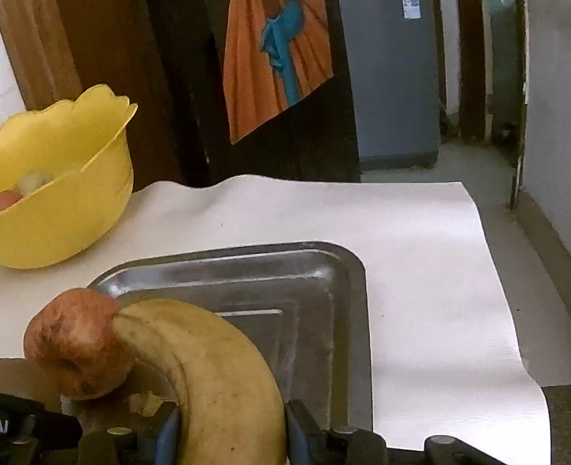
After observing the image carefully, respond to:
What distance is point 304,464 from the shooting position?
3.79 inches

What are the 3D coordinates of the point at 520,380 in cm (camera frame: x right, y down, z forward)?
(12.8, 7.3, 20.9)

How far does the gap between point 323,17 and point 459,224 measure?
1003 millimetres

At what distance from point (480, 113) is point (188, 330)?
2.307m

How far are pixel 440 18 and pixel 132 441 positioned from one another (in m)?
2.328

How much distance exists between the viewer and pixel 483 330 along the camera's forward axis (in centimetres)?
25.1

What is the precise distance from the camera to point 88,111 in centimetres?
42.8

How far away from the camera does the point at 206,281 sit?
0.315 m

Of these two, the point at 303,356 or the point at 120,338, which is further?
the point at 303,356

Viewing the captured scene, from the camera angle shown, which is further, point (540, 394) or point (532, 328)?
point (532, 328)

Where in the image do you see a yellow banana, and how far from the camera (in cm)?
(220, 419), 11.9 cm

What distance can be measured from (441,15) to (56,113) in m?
2.074

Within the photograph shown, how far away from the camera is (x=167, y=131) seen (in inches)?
26.73

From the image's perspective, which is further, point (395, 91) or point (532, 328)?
point (395, 91)

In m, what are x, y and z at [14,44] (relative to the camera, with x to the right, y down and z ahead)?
(-0.283, -0.220, 0.399)

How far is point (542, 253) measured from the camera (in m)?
1.290

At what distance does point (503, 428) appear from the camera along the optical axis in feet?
0.606

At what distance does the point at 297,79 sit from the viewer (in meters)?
1.045
